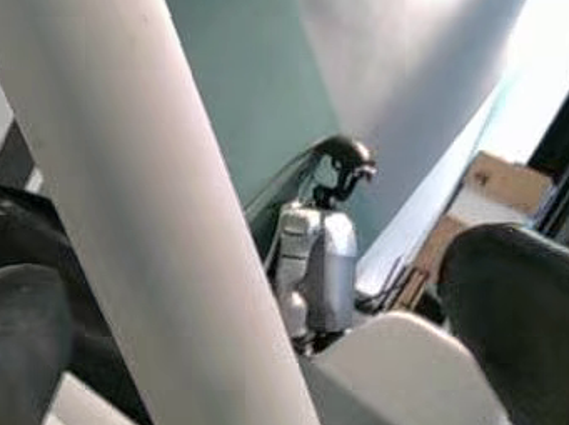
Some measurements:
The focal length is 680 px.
Work out how far the surface at (142, 37) is from the camera's viewpoint. Measure in inches. Roughly is fine.
Answer:
4 inches.
What's the z-distance of the surface at (90, 47) from the camera (inches)? Roughly is fine.
Answer:
4 inches.
Work out how far the surface at (269, 324) is from the camera's viewpoint. Measure in inches. Roughly is fine.
Answer:
4 inches.
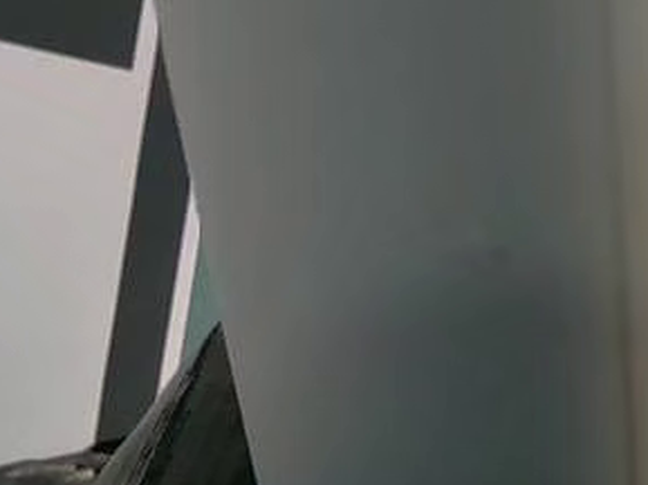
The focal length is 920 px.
Work out how far the surface at (550, 32) is from the camera's viewpoint. Measure in inches. Roughly is fine.
Answer:
2 inches.
What's the z-distance of the surface at (593, 162) from the camera (inches)? Roughly is fine.
Answer:
2 inches.
Work out how far the surface at (375, 28) is from the camera's viewpoint. Measure in inches. Roughly is fine.
Answer:
2 inches.
